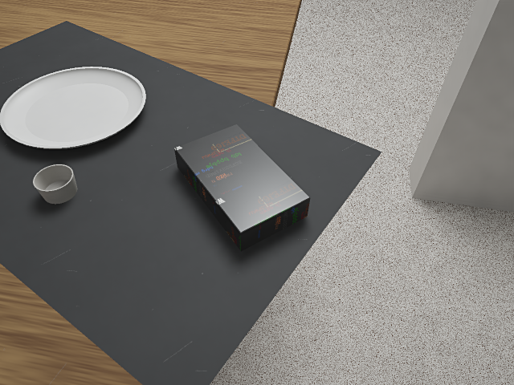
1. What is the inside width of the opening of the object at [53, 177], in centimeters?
4.3
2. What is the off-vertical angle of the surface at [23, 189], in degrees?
90
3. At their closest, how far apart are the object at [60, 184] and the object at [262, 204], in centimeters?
12.4
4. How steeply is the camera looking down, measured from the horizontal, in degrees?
47
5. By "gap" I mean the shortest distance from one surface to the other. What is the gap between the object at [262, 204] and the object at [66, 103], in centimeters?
10.0
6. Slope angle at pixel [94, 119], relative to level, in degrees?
0
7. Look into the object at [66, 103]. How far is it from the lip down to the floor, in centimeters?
1.4
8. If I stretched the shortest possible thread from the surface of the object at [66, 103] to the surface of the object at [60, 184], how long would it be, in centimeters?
4.2
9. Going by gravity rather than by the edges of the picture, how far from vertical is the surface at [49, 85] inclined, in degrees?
67
